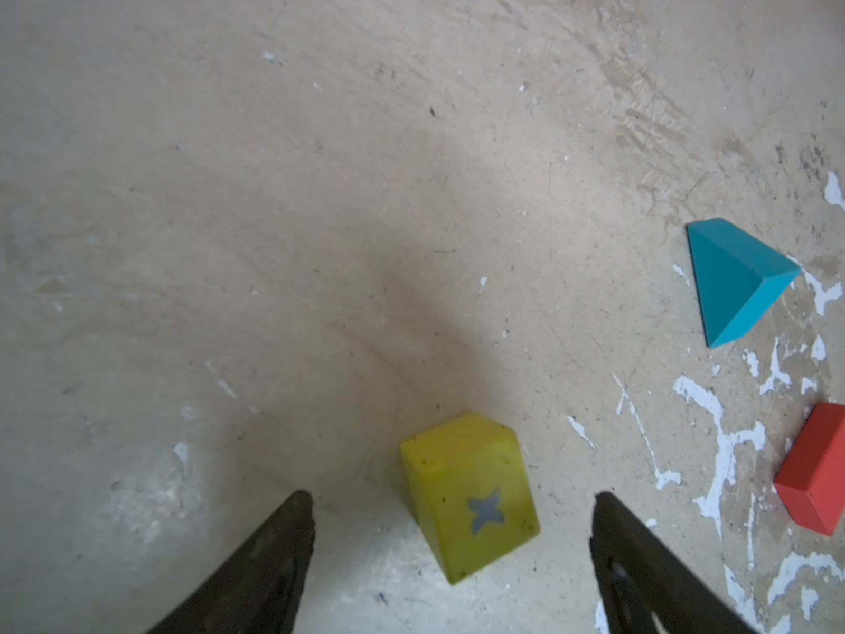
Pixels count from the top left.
Measured at the fingertips, my distance to the small yellow cube at (468, 497) is 0.3 in.
By my estimate, the red block at (822, 474) is 7.0 in from the camera.
Seen from the camera, the teal wedge at (738, 280) lies at a depth of 6.2 in.
Centering the claw on the teal wedge at (738, 280) means moving it 5.0 in to the right and 1.2 in up.
The sideways correction needed to align the end effector with the red block at (822, 474) is 7.4 in to the right.
